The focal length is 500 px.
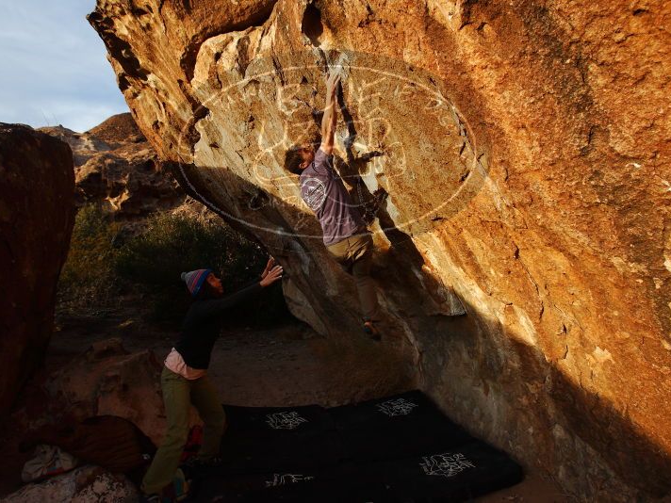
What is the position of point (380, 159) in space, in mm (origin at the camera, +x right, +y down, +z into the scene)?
(358, -737, 4006)

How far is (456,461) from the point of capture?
4.08 meters

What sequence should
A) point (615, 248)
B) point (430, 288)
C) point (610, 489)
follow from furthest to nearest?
point (430, 288), point (610, 489), point (615, 248)

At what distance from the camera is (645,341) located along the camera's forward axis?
283 cm

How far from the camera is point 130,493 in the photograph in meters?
3.99

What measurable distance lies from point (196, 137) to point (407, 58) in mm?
3285

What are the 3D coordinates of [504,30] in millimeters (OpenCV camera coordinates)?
(878, -1148, 2604)

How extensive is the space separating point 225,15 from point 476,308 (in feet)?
11.0

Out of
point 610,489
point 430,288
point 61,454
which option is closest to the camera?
point 610,489

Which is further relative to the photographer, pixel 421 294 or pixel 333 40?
pixel 421 294

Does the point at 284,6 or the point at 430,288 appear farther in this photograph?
the point at 430,288

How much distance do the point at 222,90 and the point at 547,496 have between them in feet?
14.3

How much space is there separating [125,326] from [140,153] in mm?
5987

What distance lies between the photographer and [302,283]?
6.79 metres

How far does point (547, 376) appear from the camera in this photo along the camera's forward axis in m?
3.76

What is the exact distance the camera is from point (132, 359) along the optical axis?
15.5 feet

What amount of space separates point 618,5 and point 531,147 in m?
0.83

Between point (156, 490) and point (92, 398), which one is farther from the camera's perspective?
point (92, 398)

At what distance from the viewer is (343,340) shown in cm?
670

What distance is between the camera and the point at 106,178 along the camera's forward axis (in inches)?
461

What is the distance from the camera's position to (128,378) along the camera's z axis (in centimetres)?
453

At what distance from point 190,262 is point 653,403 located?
807 cm

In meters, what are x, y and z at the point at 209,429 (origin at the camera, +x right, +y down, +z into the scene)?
(-1.08, 1.53, 4.27)
